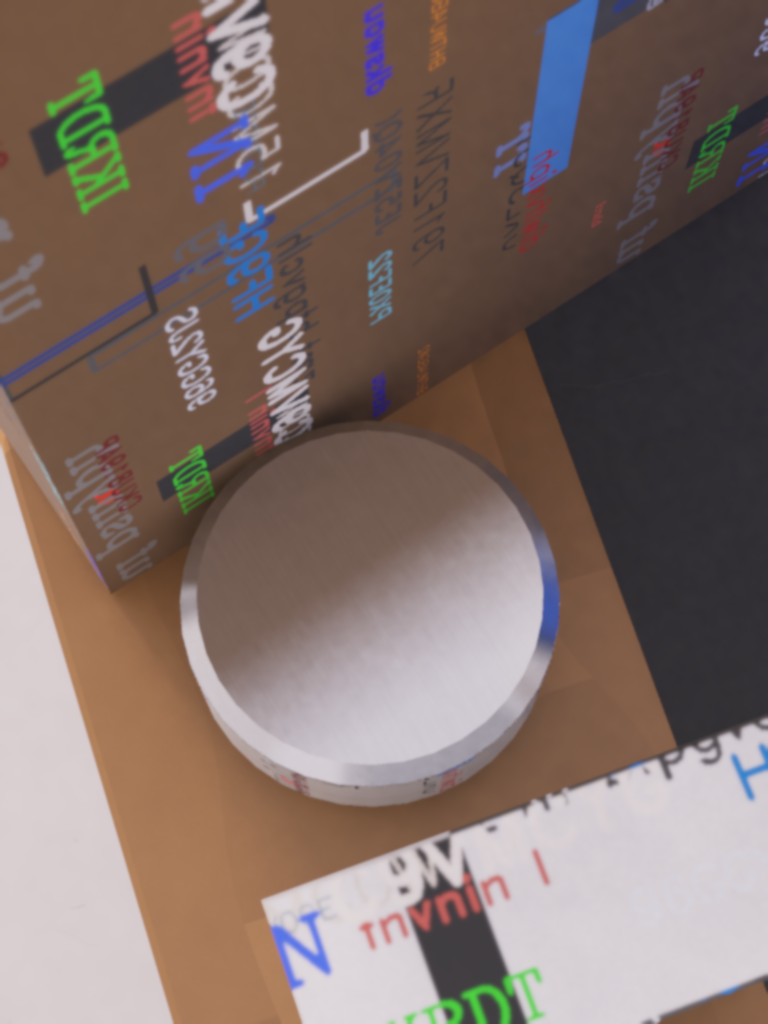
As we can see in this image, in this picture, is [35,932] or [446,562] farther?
[35,932]

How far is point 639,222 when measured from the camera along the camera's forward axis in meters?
0.445

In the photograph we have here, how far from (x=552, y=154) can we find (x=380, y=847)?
16.2 centimetres

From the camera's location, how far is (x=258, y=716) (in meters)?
0.393

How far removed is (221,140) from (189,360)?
0.071m

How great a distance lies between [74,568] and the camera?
44.0 centimetres

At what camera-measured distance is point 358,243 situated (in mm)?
354

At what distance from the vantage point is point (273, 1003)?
1.338 ft

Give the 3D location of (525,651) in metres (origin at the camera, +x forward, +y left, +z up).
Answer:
(0.397, -0.031, -0.031)

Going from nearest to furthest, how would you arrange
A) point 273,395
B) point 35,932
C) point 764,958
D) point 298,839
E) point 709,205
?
point 764,958 → point 273,395 → point 298,839 → point 709,205 → point 35,932

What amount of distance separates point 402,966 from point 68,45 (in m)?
0.135

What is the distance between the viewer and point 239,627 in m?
0.399

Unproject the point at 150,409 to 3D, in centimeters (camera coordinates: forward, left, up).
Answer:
(36.0, 4.6, 2.0)

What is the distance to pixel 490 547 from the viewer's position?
1.329ft

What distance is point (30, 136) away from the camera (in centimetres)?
25.5

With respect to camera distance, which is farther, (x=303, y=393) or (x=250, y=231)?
(x=303, y=393)

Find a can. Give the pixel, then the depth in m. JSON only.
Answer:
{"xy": [370, 612], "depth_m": 0.400}

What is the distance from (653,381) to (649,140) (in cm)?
7.3
